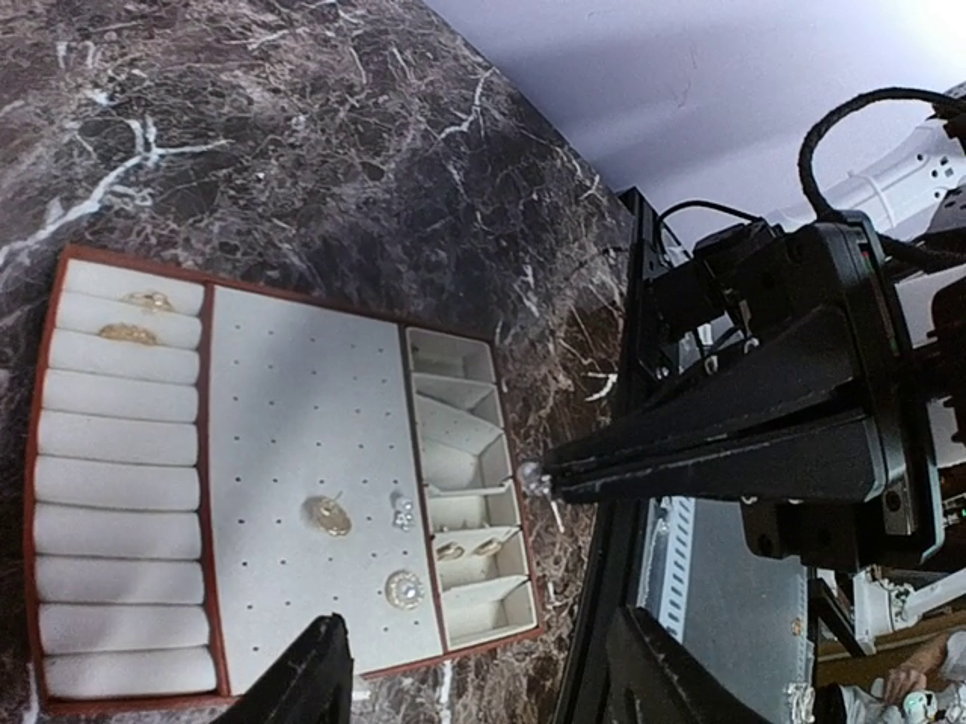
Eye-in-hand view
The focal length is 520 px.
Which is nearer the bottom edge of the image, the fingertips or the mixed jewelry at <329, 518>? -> the fingertips
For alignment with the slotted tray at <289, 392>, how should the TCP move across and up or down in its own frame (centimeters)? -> left: 7.2 centimeters / up: 0.0 centimeters
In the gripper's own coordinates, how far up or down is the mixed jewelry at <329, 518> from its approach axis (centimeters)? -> down: 3.4 centimeters
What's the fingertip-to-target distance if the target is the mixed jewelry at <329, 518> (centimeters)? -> 9.8 centimeters
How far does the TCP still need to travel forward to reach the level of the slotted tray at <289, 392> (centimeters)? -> 10.5 centimeters
